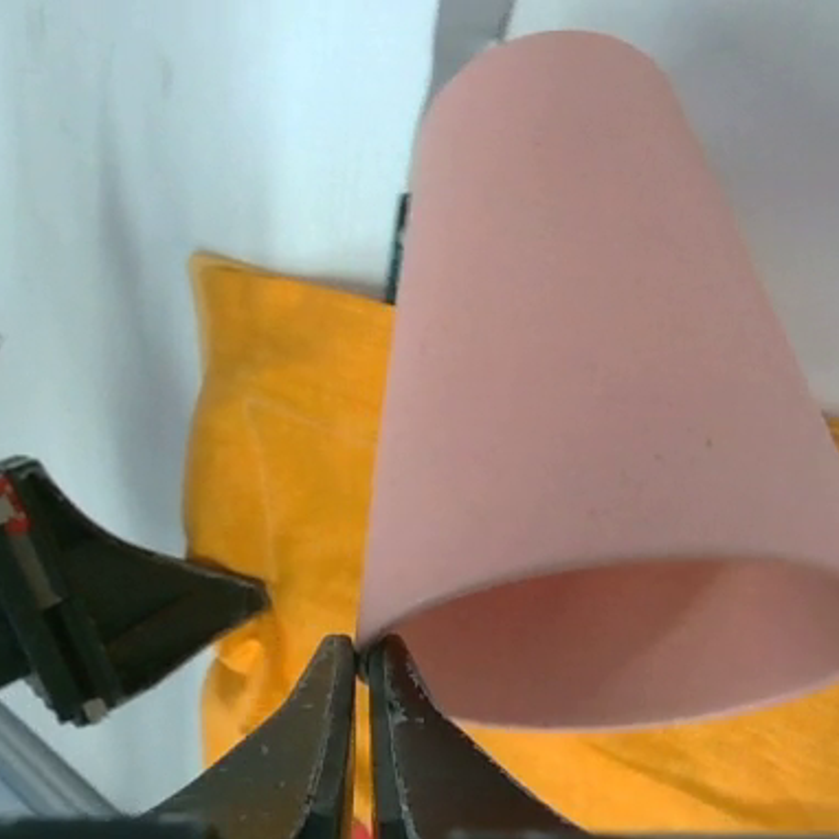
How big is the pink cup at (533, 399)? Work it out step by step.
Actual size ≈ 13.0 cm
Endpoints: (419, 142), (675, 718)
Apparent size = √((675 − 419)² + (718 − 142)²) = 630 px
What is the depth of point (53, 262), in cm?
41.8
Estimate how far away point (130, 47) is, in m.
0.332
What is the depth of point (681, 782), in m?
0.263
